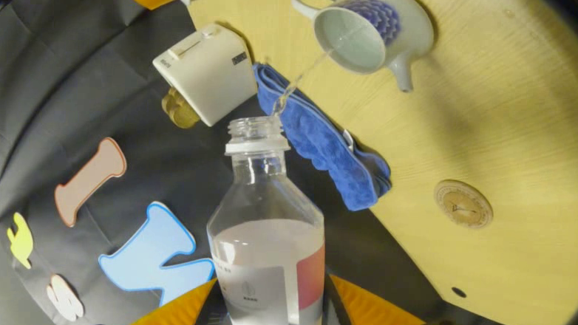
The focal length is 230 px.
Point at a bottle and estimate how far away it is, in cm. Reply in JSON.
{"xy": [264, 224], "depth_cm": 9.8}
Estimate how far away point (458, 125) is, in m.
0.159
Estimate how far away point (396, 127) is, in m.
0.253
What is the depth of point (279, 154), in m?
0.110
